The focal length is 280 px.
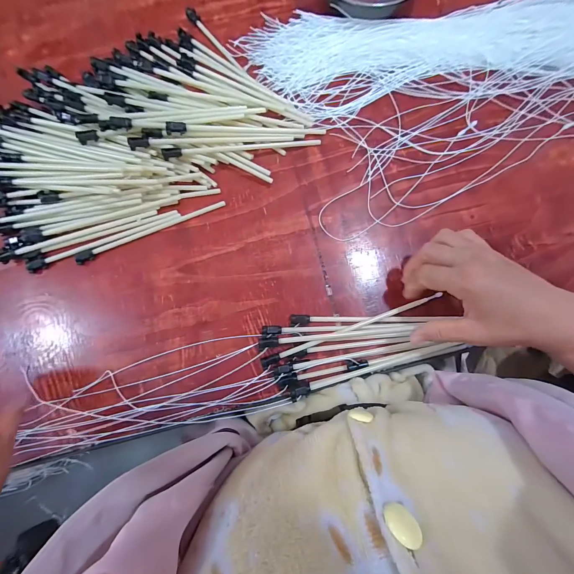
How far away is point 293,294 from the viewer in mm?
347

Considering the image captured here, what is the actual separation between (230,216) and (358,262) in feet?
0.570

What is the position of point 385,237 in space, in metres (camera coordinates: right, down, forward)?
(0.125, -0.063, 0.353)

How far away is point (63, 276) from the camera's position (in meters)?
0.354

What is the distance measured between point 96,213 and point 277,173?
0.778ft

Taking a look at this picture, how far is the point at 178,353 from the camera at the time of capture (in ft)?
1.109

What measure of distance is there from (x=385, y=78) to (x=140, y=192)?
35.8 centimetres

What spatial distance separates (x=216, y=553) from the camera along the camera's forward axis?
156mm

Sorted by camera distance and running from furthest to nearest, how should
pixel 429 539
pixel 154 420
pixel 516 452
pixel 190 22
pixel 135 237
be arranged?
1. pixel 190 22
2. pixel 135 237
3. pixel 154 420
4. pixel 516 452
5. pixel 429 539

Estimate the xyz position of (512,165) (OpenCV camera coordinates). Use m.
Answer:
(0.291, -0.158, 0.361)

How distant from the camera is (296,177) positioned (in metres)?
0.369

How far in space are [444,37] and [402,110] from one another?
11.4cm

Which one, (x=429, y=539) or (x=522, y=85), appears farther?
(x=522, y=85)

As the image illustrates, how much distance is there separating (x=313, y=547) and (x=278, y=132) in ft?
1.356

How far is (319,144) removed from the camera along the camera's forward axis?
0.373 meters

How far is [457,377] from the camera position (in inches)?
10.02

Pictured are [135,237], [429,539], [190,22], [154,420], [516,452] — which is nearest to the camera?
[429,539]

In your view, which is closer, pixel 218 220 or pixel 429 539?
pixel 429 539

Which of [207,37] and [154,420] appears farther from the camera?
[207,37]

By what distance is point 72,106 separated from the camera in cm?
33.8

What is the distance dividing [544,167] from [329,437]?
426 millimetres

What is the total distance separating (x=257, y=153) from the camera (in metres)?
0.372

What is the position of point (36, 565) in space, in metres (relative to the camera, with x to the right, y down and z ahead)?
(-0.122, 0.135, 0.136)
